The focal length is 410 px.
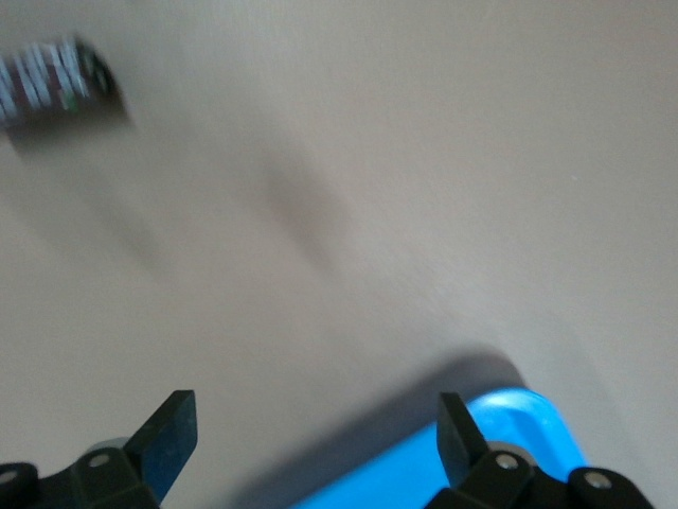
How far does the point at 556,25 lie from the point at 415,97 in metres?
0.085

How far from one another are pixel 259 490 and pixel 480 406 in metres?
0.161

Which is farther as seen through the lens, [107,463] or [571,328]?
[571,328]

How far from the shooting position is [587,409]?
0.289 meters

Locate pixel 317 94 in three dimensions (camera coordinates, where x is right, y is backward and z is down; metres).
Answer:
(-0.013, -0.218, -0.087)

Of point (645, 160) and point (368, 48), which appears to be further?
point (645, 160)

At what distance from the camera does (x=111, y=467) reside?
0.102 m

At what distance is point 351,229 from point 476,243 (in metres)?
0.077

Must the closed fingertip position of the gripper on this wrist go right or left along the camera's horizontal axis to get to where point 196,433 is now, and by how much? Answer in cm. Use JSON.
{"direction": "left", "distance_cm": 4.4}

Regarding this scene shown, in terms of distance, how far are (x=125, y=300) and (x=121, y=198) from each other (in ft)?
0.193

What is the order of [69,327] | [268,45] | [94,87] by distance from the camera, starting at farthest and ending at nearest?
[69,327]
[268,45]
[94,87]

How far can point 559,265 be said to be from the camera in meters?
0.258

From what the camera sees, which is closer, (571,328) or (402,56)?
(402,56)

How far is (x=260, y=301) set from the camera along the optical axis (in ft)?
0.802

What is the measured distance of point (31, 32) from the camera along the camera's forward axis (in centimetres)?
19.9

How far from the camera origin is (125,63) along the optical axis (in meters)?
0.205

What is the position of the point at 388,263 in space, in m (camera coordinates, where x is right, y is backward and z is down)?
(0.027, -0.246, 0.003)

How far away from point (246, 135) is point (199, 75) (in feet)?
0.121

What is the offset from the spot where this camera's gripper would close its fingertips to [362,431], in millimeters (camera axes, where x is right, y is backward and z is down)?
(24, -111, 53)

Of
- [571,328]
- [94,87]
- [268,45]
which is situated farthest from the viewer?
[571,328]

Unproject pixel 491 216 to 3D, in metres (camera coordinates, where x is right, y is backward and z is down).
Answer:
(0.089, -0.245, -0.025)

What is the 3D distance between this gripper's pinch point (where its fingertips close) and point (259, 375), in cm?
10.2

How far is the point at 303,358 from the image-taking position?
10.11 inches

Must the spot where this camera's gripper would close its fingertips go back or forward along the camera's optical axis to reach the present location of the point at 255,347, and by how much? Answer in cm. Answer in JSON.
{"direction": "forward", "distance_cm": 8.7}

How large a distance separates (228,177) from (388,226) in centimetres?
9.4

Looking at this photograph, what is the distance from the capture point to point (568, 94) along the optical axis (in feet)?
0.758

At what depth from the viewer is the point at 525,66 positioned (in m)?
0.225
